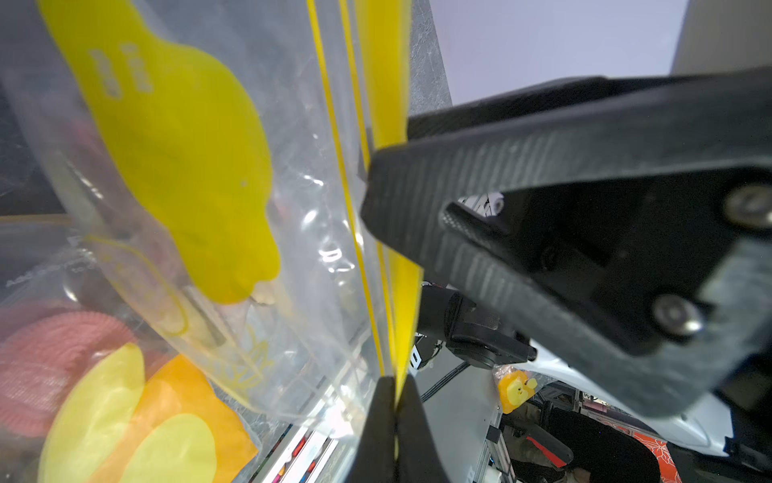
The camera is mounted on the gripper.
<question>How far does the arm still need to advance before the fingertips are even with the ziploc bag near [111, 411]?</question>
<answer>Roughly 1.2 cm.</answer>
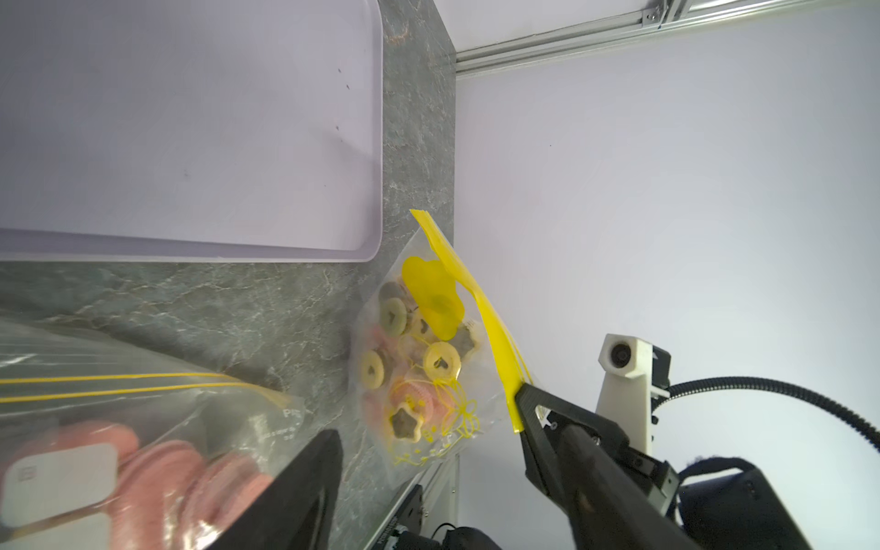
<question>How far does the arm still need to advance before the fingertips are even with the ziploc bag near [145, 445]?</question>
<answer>Roughly 3.1 cm.</answer>
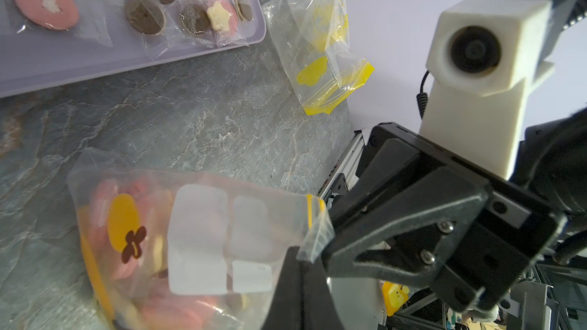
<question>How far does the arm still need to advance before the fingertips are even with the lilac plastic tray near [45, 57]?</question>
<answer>Roughly 10.3 cm.</answer>
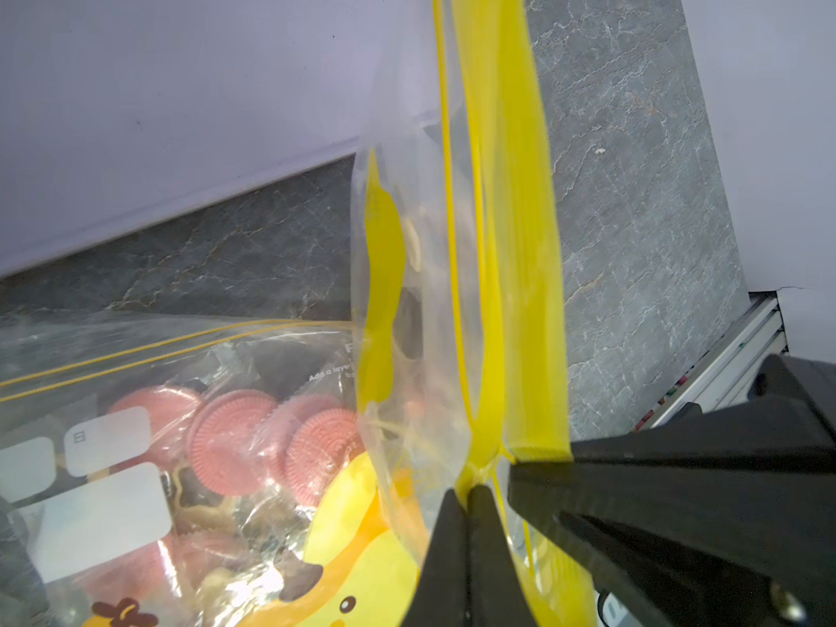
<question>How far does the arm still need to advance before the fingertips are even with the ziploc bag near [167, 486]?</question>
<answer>Roughly 4.0 cm.</answer>
